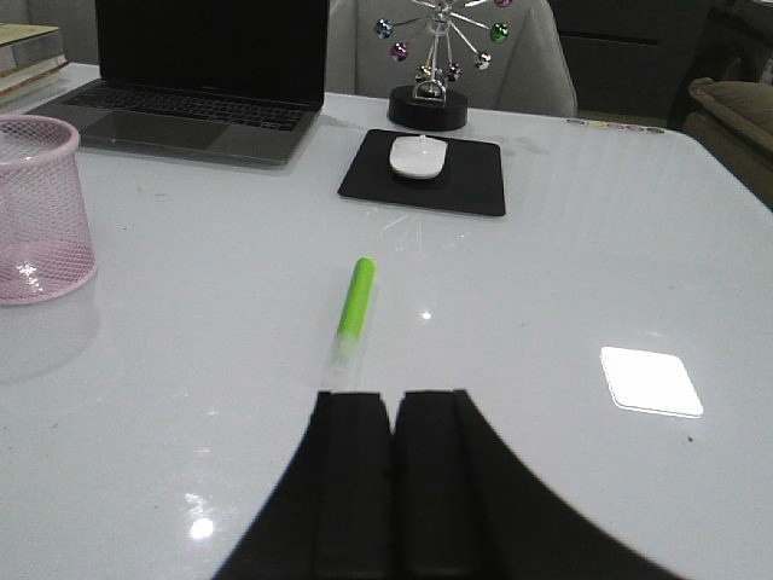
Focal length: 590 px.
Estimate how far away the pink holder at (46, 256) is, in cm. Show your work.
Actual size: about 12.4 cm
Opposite edges: (47, 117), (47, 299)
Size in pixels = 299 - 117 = 182 px
Depth = focal length * actual size / size in pixels = 590 * 12.4 / 182 = 40.2 cm
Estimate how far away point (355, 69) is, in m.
1.02
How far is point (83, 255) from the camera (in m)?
0.41
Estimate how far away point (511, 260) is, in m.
0.50
